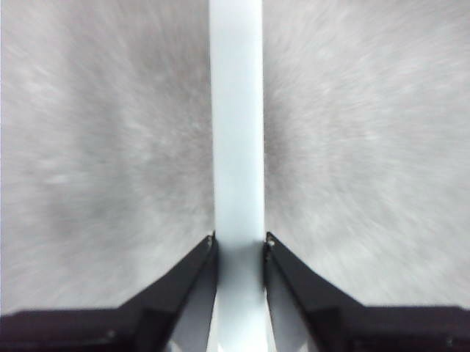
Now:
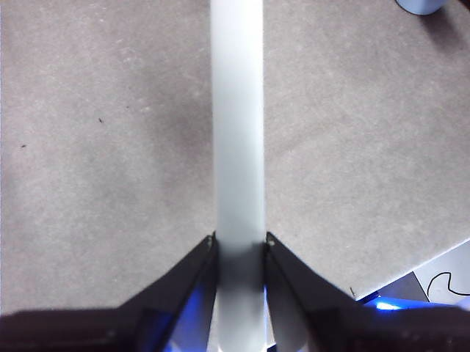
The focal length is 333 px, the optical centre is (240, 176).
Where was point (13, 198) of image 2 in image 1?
out of view
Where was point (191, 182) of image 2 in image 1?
hidden
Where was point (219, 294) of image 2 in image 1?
moved
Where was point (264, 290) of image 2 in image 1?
moved
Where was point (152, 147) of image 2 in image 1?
[64, 247]
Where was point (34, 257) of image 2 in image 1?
out of view
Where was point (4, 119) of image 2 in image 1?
out of view
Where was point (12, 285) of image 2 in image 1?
out of view
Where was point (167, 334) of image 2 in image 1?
on the gripper
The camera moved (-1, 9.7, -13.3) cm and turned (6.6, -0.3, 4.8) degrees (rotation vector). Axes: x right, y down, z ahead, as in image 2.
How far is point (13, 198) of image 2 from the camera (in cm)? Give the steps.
In image 1: out of view, so can't triangulate
Estimated depth ≈ 30.2 cm
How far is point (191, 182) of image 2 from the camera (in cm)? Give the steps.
In image 1: hidden, so can't triangulate
Estimated depth ≈ 31.1 cm
